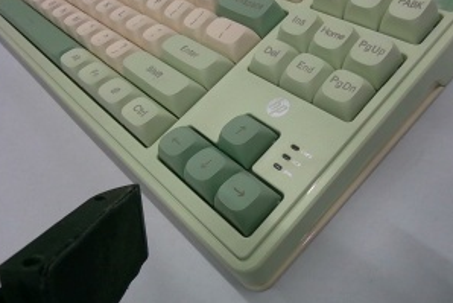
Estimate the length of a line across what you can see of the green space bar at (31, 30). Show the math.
Physical span ≈ 1.7 cm
Opposite edges: (26, 37), (43, 18)
Span in the image = √((43 − 26)² + (37 − 18)²) = 25 px
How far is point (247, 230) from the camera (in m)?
0.113
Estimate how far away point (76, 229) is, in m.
0.067
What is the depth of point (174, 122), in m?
0.148
